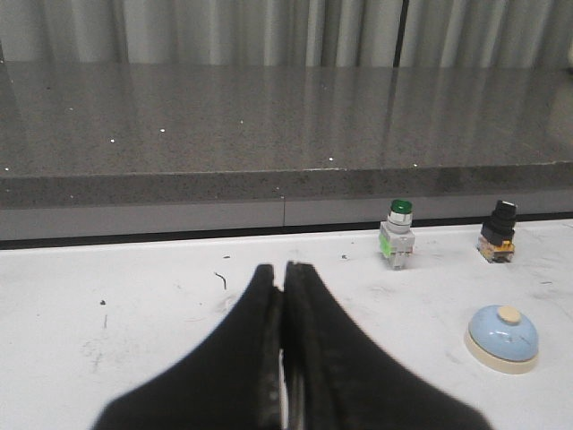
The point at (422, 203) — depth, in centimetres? 58.4 cm
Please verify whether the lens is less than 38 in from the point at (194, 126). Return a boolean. true
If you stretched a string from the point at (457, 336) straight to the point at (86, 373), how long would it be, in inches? 13.3 in
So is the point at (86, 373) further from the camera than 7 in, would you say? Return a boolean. true
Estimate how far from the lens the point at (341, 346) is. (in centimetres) 8.2 cm
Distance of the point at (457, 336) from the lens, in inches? 17.0 in
